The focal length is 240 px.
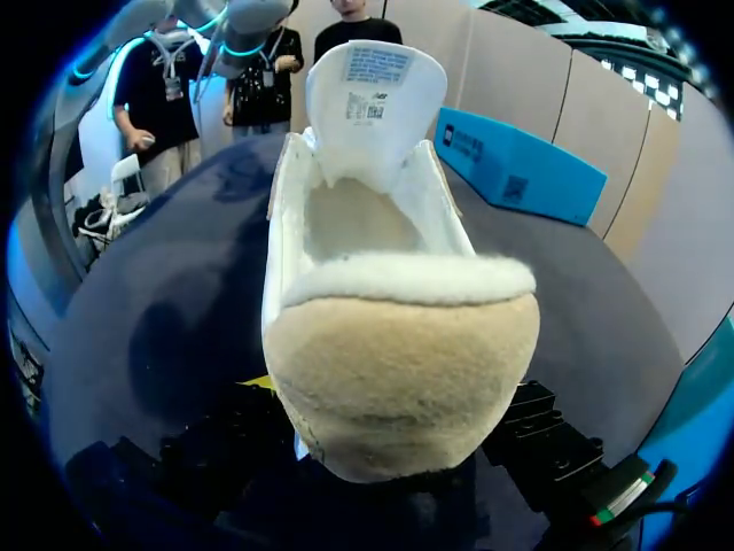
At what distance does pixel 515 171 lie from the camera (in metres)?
0.321

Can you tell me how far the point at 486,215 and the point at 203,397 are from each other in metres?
0.390

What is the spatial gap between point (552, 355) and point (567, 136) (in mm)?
2035

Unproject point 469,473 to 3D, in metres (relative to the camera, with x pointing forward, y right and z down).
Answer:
(0.097, 0.048, 0.107)

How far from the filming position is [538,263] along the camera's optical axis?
0.257 metres

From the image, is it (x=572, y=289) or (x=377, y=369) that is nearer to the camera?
(x=377, y=369)

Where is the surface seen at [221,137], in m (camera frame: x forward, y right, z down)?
(1.315, -1.257, -1.130)

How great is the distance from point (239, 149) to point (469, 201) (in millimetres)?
624

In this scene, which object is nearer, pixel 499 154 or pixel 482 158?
pixel 499 154

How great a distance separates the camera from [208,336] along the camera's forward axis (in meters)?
0.138

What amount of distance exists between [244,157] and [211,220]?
32.5 cm

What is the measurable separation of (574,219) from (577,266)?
21.2 centimetres

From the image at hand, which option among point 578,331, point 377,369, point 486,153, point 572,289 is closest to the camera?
point 377,369

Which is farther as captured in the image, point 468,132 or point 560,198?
point 468,132

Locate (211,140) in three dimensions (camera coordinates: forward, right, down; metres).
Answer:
(1.297, -1.352, -1.116)

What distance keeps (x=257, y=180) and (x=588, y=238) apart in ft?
2.151

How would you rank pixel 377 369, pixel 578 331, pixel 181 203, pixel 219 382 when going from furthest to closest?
pixel 181 203
pixel 578 331
pixel 219 382
pixel 377 369

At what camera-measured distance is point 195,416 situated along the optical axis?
9.6 centimetres

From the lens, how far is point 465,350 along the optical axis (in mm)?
46

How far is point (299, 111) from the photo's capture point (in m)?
1.400

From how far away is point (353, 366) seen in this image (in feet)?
0.146

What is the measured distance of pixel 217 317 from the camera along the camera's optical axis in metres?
0.151

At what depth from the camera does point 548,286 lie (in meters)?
0.227
